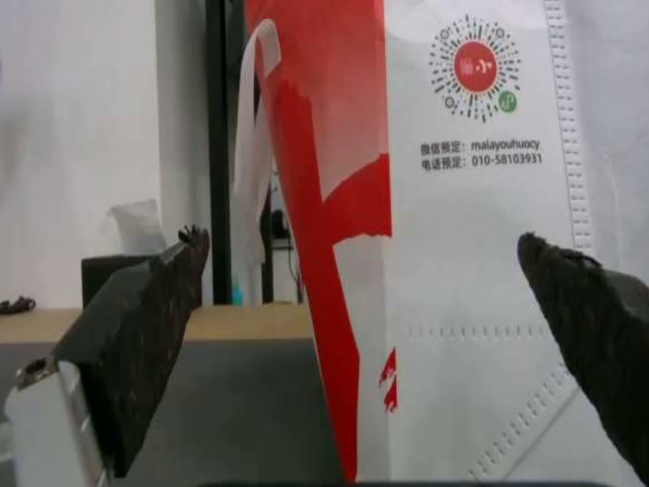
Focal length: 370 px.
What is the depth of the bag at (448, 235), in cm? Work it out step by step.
Actual size: about 15.7 cm
Endpoints: (299, 261), (589, 211)
Apparent size = sqrt((589 - 299)^2 + (261 - 211)^2) = 294 px
Distance from the camera = focal length * actual size / apparent size = 370 * 15.7 / 294 = 19.8 cm
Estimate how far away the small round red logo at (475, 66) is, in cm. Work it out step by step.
Actual size: about 2.1 cm
Endpoints: (454, 66), (496, 66)
Apparent size = 496 - 454 = 42 px
Distance from the camera = focal length * actual size / apparent size = 370 * 2.1 / 42 = 18.5 cm
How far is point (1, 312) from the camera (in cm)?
81.2
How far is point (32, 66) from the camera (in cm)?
86.7
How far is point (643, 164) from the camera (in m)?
0.173
